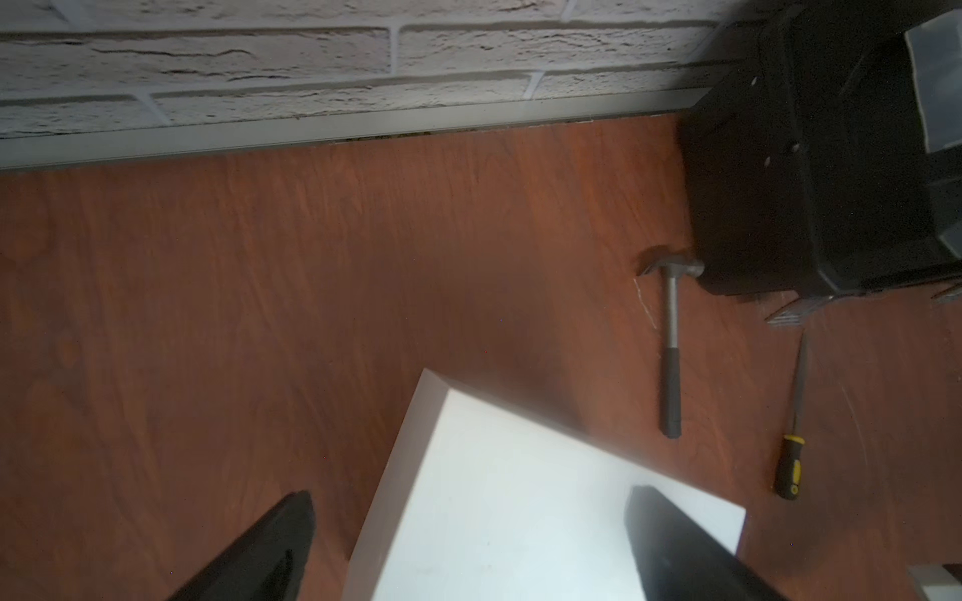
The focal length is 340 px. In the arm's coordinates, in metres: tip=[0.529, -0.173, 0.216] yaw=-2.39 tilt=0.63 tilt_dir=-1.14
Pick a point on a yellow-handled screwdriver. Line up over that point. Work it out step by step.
Yellow-handled screwdriver: pixel (789, 460)
Where the gripper would land: (447, 444)
Error right in the picture ≈ 0.382 m
Error up in the picture ≈ -0.071 m
Picture right, in the arm's axes = (cos(yaw), sin(yaw)) = (cos(-2.39), sin(-2.39)) = (-0.731, -0.683)
Picture up, in the arm's axes = (-sin(yaw), cos(yaw)) = (0.683, -0.731)
Move = error right × picture right + error up × picture up = 0.382 × (-0.731, -0.683) + (-0.071) × (0.683, -0.731) = (-0.328, -0.209) m
Goal = tip + move = (0.529, -0.173) + (-0.328, -0.209) = (0.201, -0.382) m
Distance to move = √((-0.328)² + (-0.209)²) = 0.389 m
Lined up before the move (within 0.02 m)? 0.389 ≥ 0.02, so no
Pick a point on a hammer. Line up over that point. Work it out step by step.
Hammer: pixel (676, 266)
Where the gripper would land: (447, 444)
Error right in the picture ≈ 0.251 m
Error up in the picture ≈ 0.116 m
Picture right, in the arm's axes = (cos(yaw), sin(yaw)) = (cos(-2.39), sin(-2.39)) = (-0.731, -0.683)
Picture up, in the arm's axes = (-sin(yaw), cos(yaw)) = (0.683, -0.731)
Move = error right × picture right + error up × picture up = 0.251 × (-0.731, -0.683) + 0.116 × (0.683, -0.731) = (-0.104, -0.256) m
Goal = tip + move = (0.529, -0.173) + (-0.104, -0.256) = (0.425, -0.429) m
Distance to move = √((-0.104)² + (-0.256)²) = 0.276 m
Lined up before the move (within 0.02 m)? 0.276 ≥ 0.02, so no
